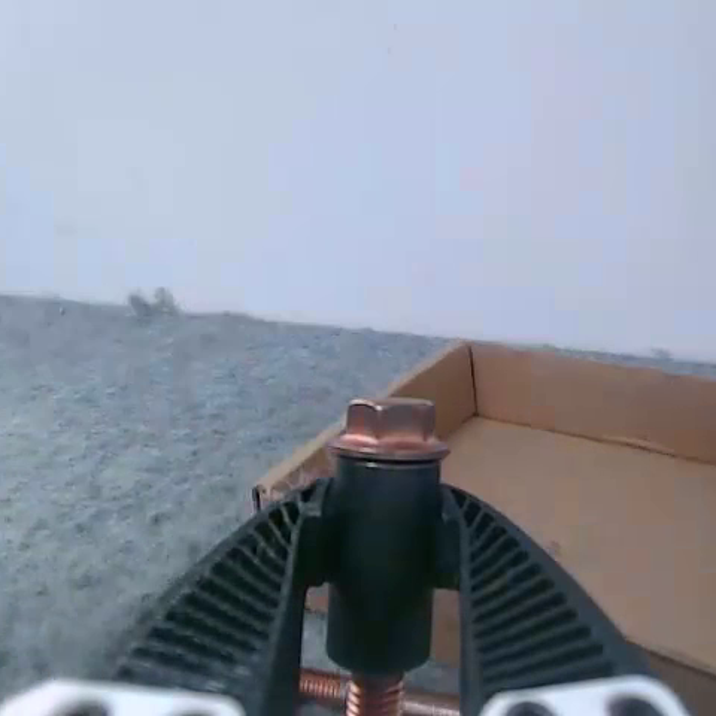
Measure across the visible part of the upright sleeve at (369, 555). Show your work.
Real span ~ 2.0 cm
Endpoints: (323, 553), (437, 559)
Span in the image = sqrt((437 - 323)**2 + (559 - 553)**2) = 114 px
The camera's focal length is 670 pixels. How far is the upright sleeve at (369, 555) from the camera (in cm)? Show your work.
Distance = focal length * real span / span in the image = 670 * 2.0 / 114 = 11.8 cm
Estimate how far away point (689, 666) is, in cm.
16.3
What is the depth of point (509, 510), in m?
0.290
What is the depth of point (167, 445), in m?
0.352
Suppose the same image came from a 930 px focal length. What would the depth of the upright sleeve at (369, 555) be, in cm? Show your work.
Distance = focal length * real span / span in the image = 930 * 2.0 / 114 = 16.3 cm
